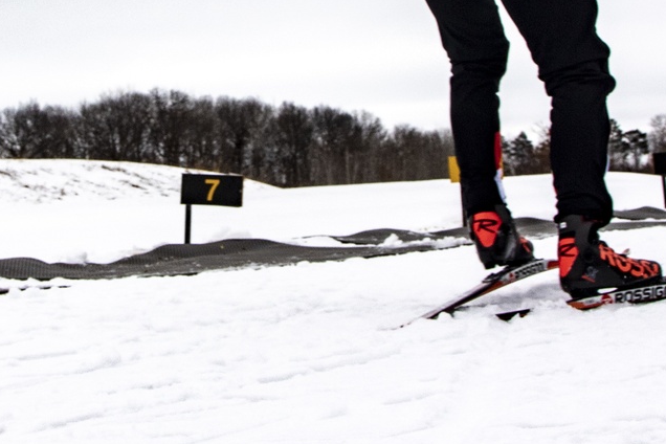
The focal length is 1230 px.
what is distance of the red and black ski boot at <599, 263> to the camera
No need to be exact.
2.9 metres.
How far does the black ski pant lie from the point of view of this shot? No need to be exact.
3.0 metres.
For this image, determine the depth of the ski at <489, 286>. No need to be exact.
3.1 metres.
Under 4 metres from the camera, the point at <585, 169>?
Yes.
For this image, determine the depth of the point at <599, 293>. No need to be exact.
2.9 metres.
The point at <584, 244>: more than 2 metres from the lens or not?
Yes.
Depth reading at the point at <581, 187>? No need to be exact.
3.0 metres.
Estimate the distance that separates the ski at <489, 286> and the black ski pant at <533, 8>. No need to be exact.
0.7 metres.
